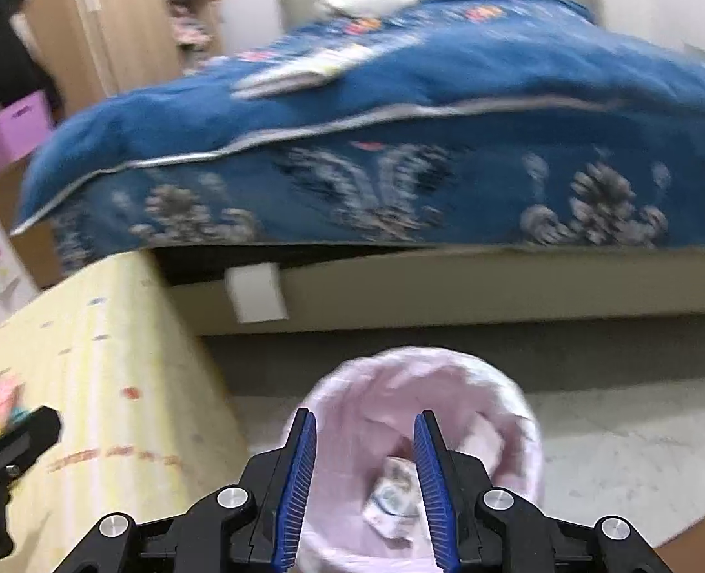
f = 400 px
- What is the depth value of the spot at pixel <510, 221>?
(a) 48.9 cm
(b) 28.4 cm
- (a)
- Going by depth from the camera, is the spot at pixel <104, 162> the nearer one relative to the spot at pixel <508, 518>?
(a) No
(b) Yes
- (a)
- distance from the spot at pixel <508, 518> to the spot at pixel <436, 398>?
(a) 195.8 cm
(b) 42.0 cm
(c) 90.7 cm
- (b)
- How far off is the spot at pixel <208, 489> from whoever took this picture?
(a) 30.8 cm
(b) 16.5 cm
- (a)
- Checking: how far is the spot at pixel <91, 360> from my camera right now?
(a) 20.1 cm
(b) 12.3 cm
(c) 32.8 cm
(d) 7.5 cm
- (c)
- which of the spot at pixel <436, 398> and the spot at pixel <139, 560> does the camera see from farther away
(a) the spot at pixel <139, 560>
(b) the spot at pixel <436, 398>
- (b)
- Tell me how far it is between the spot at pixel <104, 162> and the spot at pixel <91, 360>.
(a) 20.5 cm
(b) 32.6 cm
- (b)
